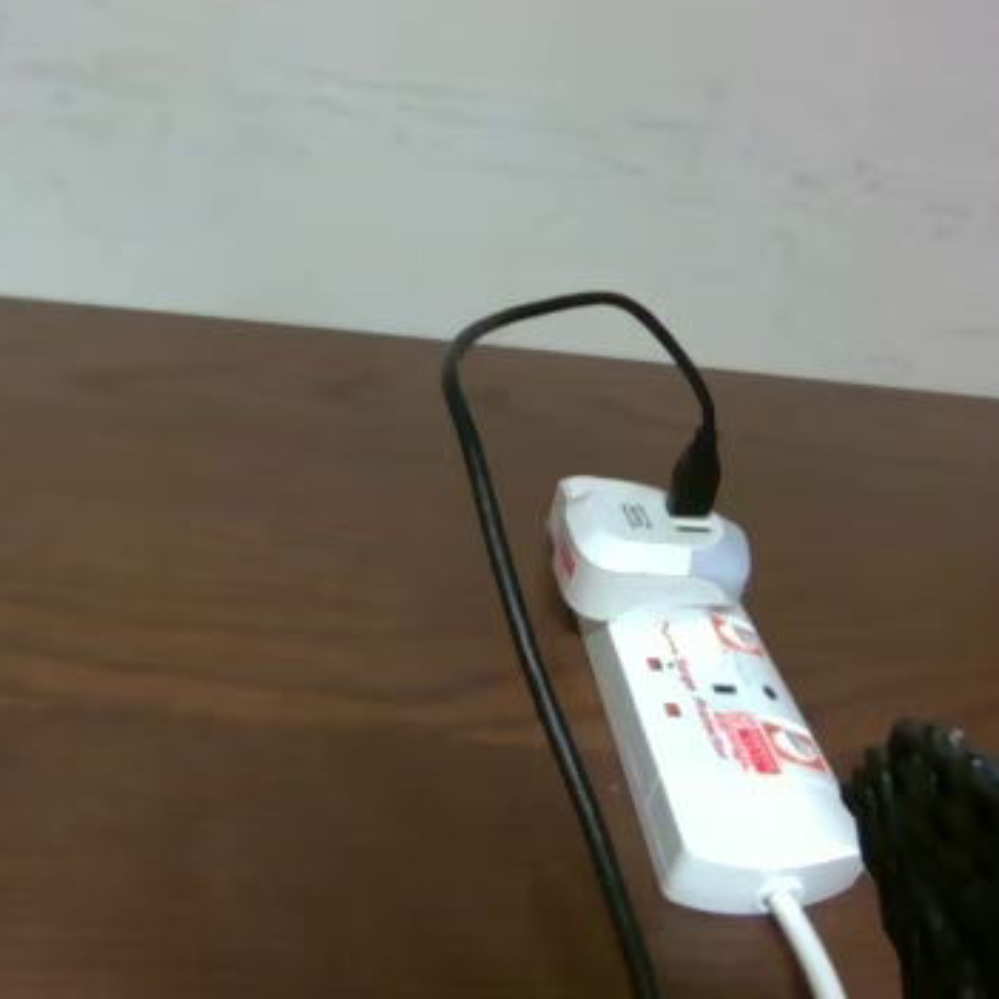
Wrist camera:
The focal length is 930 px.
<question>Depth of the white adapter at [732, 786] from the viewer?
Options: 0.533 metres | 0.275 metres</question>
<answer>0.275 metres</answer>
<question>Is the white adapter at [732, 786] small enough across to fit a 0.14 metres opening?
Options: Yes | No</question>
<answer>Yes</answer>
